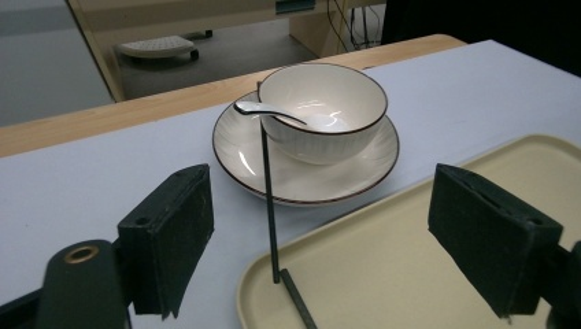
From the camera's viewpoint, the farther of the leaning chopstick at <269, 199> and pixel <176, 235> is the leaning chopstick at <269, 199>.
